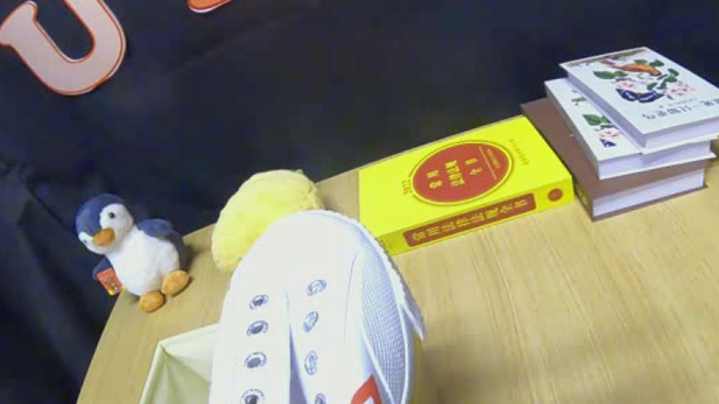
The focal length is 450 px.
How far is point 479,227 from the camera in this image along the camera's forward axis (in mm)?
514

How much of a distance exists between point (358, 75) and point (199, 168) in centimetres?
40.4

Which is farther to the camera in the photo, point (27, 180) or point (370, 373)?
point (27, 180)

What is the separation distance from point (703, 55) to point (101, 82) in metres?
1.167

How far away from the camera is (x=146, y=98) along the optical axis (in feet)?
2.644

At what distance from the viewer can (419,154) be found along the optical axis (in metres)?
0.645

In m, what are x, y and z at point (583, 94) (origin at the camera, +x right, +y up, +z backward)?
(0.313, 0.188, -0.569)

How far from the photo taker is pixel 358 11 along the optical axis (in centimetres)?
68.2

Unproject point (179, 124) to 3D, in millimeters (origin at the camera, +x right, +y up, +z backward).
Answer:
(-359, 190, -845)

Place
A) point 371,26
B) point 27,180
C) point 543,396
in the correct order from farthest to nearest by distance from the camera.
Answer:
point 27,180
point 371,26
point 543,396

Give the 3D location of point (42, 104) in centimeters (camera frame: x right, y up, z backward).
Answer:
(-70.2, 28.9, -80.5)

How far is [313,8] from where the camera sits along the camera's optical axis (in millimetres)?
681

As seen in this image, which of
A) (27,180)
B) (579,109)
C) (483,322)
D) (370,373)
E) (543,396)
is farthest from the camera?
(27,180)

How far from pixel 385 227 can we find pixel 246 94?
444 millimetres

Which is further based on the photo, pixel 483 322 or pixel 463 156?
pixel 463 156

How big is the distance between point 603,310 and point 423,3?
0.585 m

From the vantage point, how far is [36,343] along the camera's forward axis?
867 mm

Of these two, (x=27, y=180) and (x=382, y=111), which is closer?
(x=382, y=111)

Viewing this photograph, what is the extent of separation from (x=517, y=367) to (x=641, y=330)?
121mm

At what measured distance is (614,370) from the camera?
0.303 m

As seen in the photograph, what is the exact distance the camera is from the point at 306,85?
779 millimetres

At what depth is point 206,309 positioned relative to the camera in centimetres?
62.5

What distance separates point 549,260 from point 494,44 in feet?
1.503
